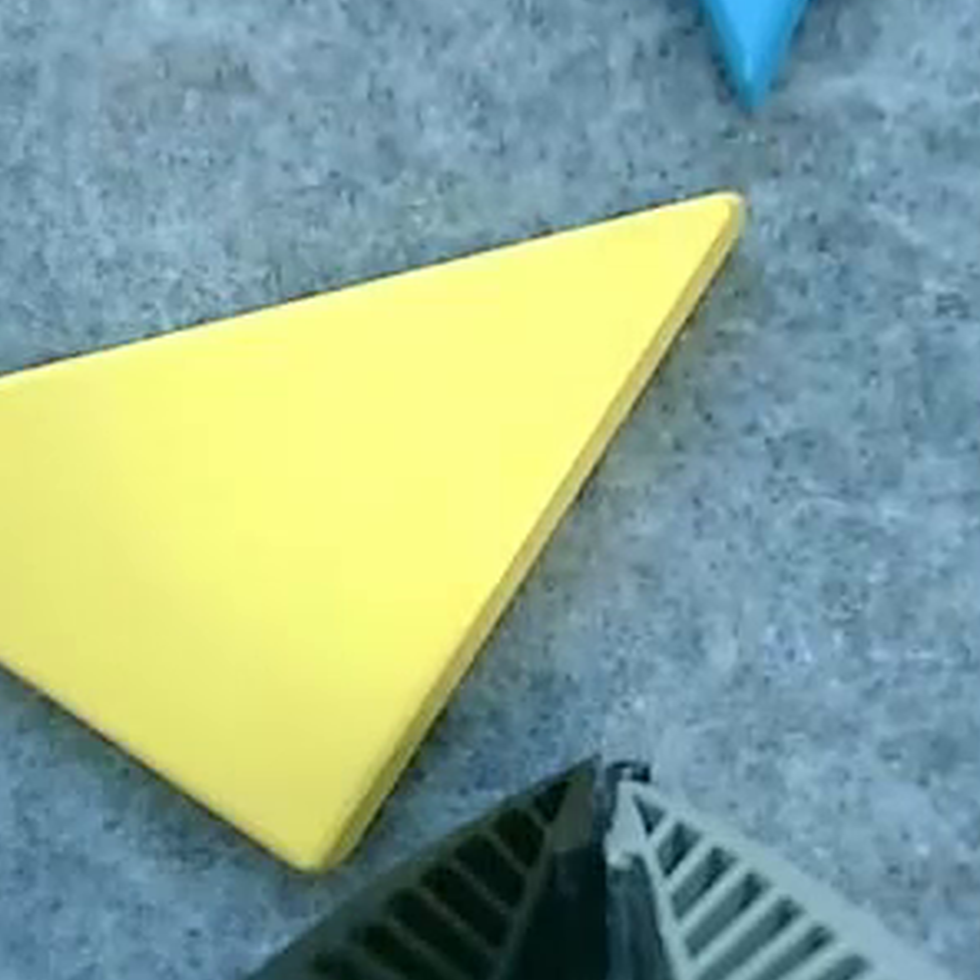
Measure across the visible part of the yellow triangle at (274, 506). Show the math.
True span ~ 4.5 cm
Endpoints: (226, 318), (359, 837)
Span in pixels = sqrt((359 - 226)**2 + (837 - 318)**2) = 536 px
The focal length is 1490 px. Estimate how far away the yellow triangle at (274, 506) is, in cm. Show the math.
Distance = focal length * true span / span in pixels = 1490 * 4.5 / 536 = 12.5 cm
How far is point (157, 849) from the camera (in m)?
0.133
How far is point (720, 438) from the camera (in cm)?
12.9
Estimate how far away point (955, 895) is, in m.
0.125
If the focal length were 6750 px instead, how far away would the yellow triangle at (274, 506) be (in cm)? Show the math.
Distance = focal length * true span / span in pixels = 6750 * 4.5 / 536 = 56.7 cm
